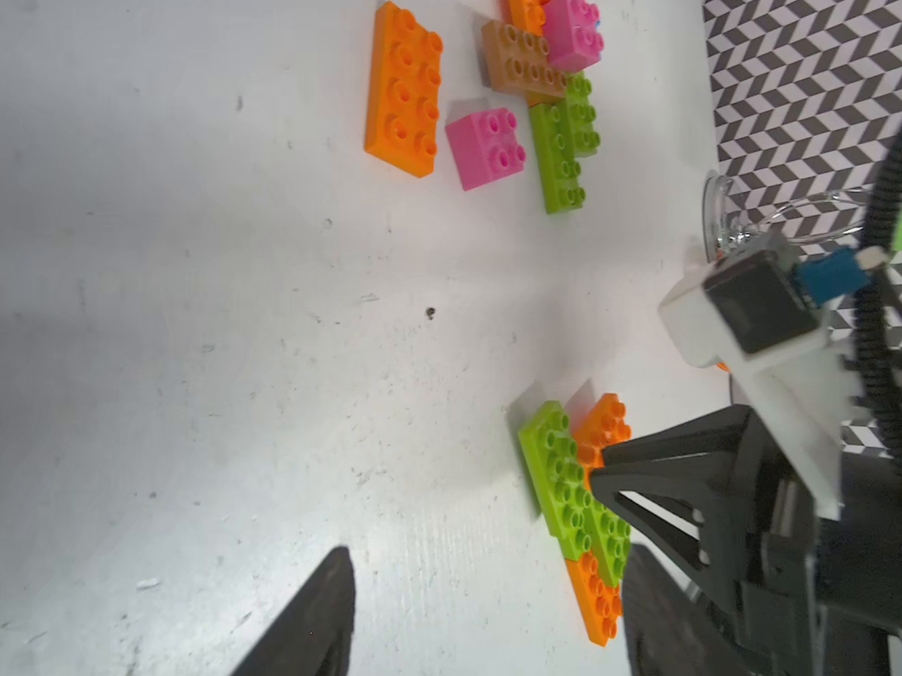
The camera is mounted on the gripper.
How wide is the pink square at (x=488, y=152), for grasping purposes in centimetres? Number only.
3.5
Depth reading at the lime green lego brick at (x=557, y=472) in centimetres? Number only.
25.1
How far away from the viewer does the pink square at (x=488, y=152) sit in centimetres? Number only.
22.9
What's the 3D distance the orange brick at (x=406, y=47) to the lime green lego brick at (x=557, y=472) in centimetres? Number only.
21.1
